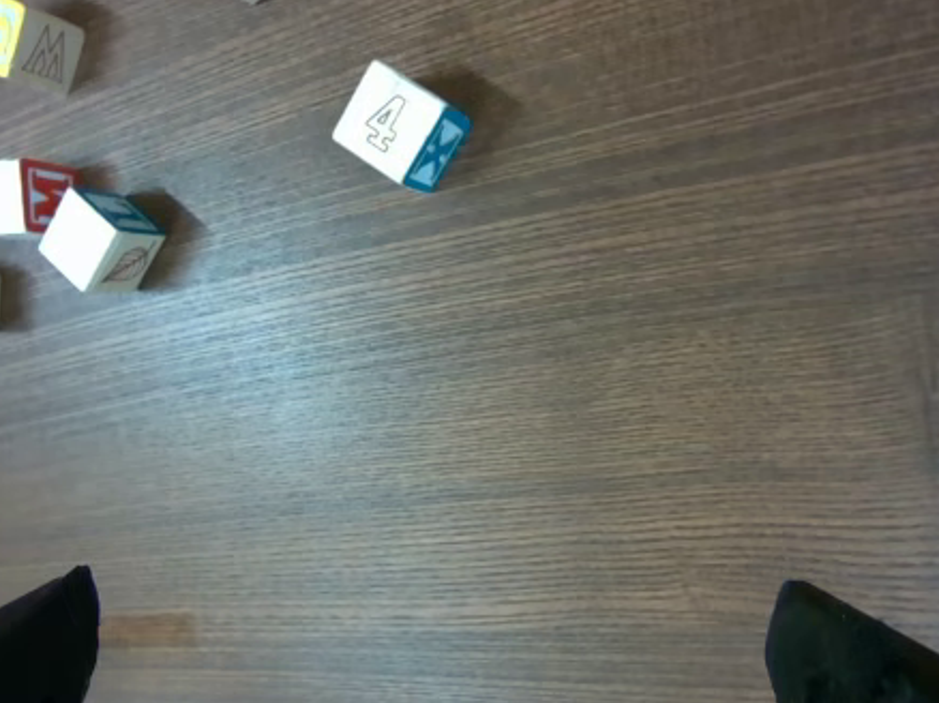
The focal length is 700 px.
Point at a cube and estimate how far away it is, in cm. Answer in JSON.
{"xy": [103, 241], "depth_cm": 26.9}
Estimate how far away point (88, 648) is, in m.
0.093
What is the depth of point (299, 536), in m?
0.288
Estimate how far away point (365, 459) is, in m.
0.275
